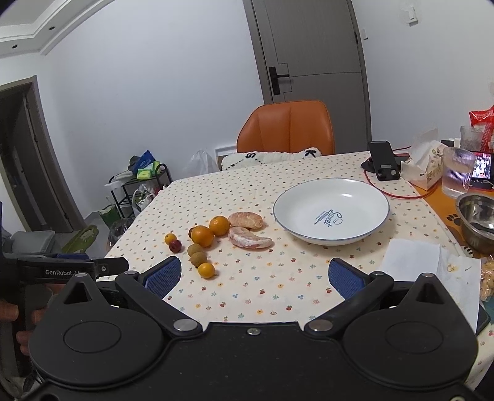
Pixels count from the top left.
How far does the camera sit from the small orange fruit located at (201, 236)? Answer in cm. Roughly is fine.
The depth is 40 cm.

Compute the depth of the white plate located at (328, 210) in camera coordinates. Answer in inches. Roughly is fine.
I'd estimate 17 in.

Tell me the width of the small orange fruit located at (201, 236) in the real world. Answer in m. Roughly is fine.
roughly 0.04 m

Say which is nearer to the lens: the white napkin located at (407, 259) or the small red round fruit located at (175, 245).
the white napkin

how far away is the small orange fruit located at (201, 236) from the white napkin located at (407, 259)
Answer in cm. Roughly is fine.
About 33 cm.

